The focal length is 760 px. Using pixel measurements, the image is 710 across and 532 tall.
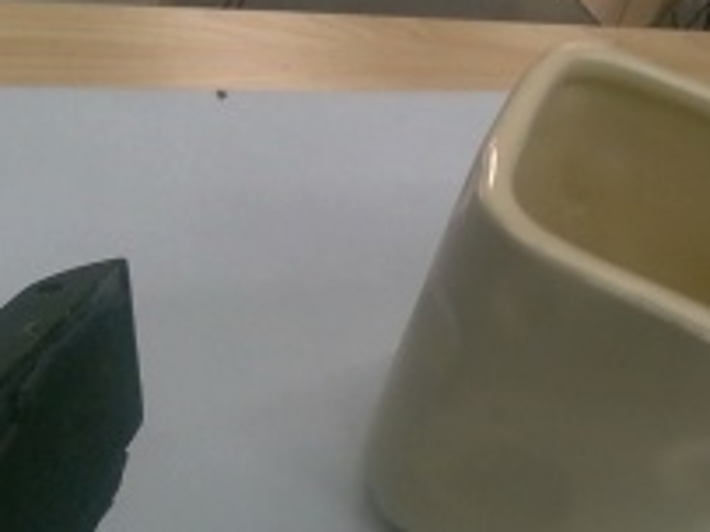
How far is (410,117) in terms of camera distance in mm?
335

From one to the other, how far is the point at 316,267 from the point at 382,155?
0.072 m

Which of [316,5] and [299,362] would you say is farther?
[316,5]

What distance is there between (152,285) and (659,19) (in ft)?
6.141

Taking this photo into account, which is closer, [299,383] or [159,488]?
[159,488]

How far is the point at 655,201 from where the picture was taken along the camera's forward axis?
0.191m

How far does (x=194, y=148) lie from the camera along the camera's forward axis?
29.3 cm

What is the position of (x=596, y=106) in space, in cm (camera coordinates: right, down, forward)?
(5.8, -3.8, 18.1)

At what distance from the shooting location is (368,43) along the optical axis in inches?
16.32

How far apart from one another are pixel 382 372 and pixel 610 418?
0.106 meters

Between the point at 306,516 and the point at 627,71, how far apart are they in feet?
0.448

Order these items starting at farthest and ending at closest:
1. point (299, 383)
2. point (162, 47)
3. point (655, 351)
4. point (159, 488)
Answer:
point (162, 47) > point (299, 383) > point (159, 488) > point (655, 351)

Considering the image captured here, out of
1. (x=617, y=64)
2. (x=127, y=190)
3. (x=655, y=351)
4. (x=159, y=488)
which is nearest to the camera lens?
(x=655, y=351)

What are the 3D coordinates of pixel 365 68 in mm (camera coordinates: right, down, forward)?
(6, -102, 396)

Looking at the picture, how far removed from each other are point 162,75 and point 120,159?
90 mm

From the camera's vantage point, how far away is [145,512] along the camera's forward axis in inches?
7.55

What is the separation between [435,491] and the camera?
17.6 centimetres

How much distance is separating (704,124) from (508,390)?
83mm

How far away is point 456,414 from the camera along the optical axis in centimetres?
15.7

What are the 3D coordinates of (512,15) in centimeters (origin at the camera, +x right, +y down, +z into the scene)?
(41.8, -66.2, 201.9)

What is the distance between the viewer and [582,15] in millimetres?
2103

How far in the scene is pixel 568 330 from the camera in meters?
0.129

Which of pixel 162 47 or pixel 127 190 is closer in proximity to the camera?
pixel 127 190
